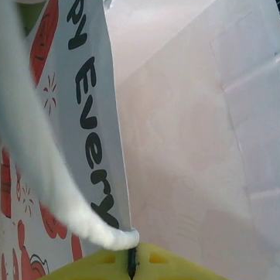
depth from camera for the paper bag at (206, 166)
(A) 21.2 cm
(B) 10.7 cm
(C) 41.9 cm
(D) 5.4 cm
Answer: A
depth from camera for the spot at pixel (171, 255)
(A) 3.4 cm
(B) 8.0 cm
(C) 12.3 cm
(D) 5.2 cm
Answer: B
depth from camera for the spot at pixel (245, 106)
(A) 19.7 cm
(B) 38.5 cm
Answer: A
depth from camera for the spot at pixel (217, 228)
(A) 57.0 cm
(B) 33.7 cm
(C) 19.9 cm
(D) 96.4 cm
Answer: C
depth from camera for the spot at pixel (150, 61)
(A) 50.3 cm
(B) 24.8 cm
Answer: B
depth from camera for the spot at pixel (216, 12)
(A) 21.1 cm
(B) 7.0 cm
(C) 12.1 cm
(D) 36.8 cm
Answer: A
